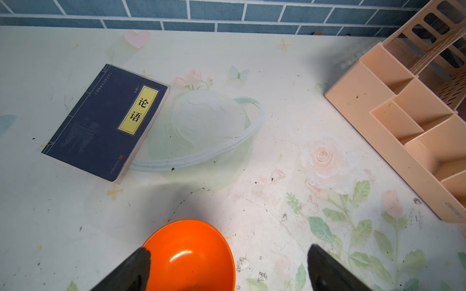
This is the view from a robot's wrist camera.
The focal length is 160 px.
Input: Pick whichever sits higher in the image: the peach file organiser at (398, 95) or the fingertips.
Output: The peach file organiser at (398, 95).
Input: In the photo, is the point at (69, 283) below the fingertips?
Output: Yes.
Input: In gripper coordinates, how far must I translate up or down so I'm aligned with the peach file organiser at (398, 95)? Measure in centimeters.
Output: Up by 4.8 cm.
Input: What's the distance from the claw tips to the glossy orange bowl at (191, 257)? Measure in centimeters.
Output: Approximately 16.9 cm.
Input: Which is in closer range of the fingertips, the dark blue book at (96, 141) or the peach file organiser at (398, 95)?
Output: The dark blue book.
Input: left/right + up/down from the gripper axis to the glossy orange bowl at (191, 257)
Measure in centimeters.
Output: Left by 5.2 cm; down by 13.9 cm.
